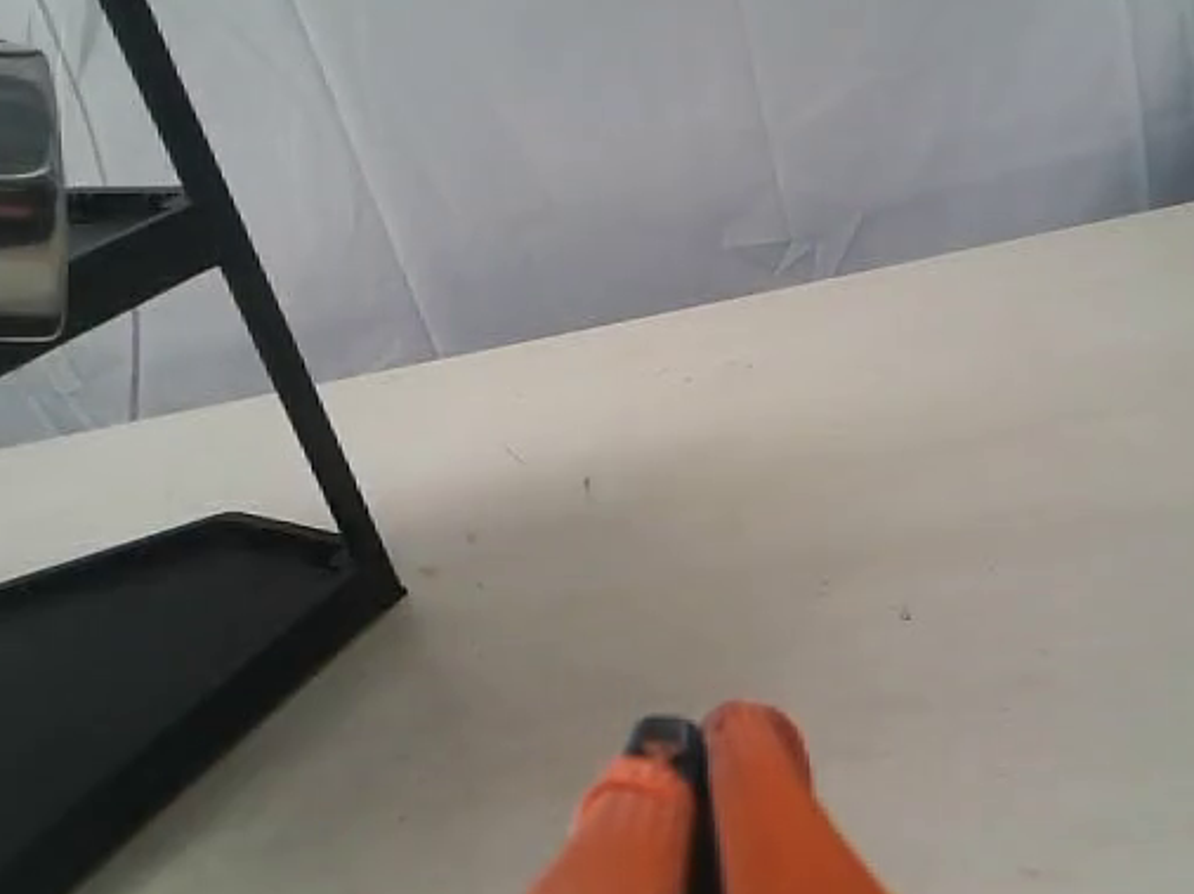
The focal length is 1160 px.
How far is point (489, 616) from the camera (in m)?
0.463
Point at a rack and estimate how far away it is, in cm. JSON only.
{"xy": [126, 656], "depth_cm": 45.6}
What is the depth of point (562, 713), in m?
0.405
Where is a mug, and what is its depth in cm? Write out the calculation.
Position in the image: (8, 189)
Endpoints: (15, 45), (15, 340)
Apparent size = 340 - 45 = 295 px
True size ≈ 7.5 cm
Distance from the camera = focal length · true size / apparent size = 1160 · 7.5 / 295 = 29.5 cm
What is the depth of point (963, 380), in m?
0.539
